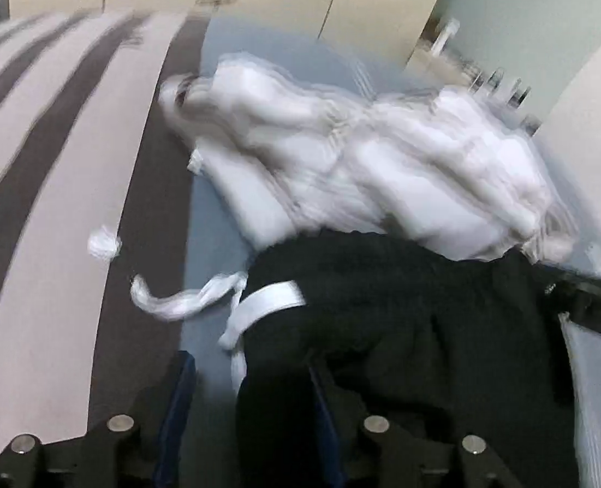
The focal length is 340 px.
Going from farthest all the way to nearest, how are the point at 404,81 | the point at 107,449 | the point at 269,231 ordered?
the point at 404,81, the point at 269,231, the point at 107,449

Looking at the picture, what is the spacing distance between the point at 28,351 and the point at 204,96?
6.85 inches

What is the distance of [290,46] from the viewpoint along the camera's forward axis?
1.637ft

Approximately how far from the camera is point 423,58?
1.09 metres

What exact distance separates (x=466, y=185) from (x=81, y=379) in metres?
0.25

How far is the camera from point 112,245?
0.17m

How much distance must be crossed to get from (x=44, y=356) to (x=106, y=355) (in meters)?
0.03

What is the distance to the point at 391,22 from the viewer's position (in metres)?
1.08

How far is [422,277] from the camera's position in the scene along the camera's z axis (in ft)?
0.50

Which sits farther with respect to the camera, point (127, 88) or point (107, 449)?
point (127, 88)

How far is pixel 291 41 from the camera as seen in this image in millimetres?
519

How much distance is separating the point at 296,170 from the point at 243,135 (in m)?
0.04

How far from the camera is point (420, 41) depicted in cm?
116.3

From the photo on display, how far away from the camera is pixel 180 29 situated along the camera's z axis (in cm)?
43.2

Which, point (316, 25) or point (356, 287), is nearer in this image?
point (356, 287)

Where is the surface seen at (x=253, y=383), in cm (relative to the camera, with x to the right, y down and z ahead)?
(-1.6, 5.1, 11.5)

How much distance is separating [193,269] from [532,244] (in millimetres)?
258

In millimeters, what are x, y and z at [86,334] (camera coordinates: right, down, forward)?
(-104, 43, 136)

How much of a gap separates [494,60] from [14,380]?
5.663ft

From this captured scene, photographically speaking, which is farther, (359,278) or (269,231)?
(269,231)

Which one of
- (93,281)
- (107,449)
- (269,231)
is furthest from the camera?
(269,231)

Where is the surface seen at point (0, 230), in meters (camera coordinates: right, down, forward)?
(-0.184, -0.013, 0.147)

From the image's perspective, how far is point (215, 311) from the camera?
172 millimetres
